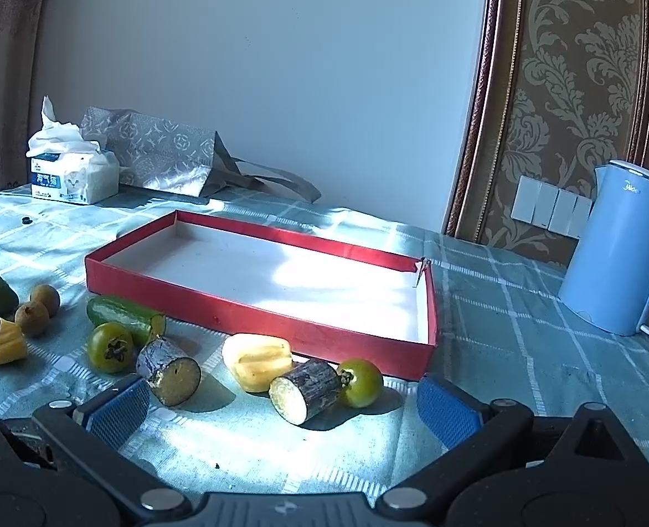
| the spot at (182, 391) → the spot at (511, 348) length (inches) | 12.7 |
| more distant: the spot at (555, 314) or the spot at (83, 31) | spot at (83, 31) |
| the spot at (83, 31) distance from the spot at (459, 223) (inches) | 44.0 |
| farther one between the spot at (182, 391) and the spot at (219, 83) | spot at (219, 83) |
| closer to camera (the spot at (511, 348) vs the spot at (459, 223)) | spot at (511, 348) |
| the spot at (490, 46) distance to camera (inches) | 26.2 |
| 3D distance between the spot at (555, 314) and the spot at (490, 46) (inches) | 19.9 |
